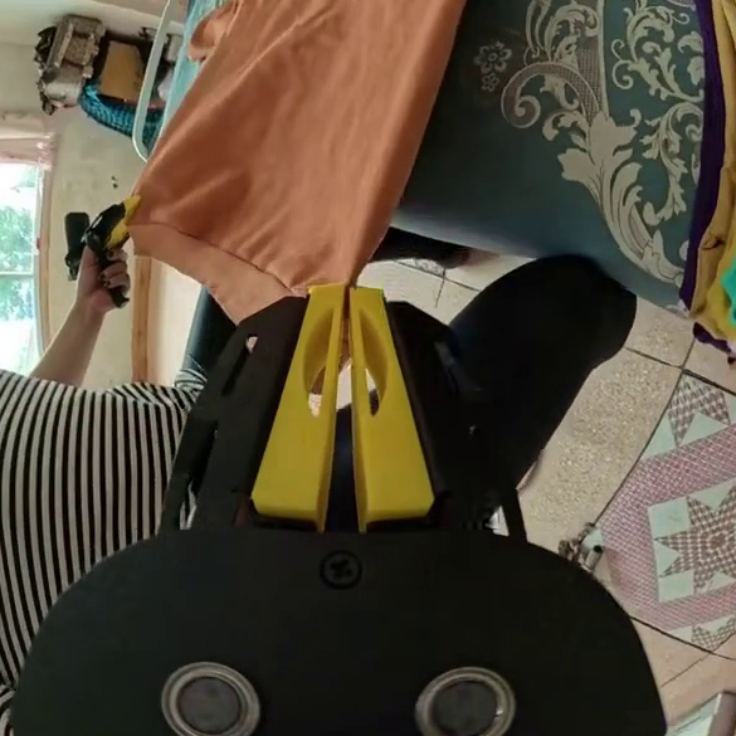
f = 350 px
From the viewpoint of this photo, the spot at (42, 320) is 225 cm away.
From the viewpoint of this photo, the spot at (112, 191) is 218 cm away.
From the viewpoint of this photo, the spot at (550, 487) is 83 cm away.
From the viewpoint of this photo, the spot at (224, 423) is 7 cm away.
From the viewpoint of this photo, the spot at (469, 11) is 22 cm away.
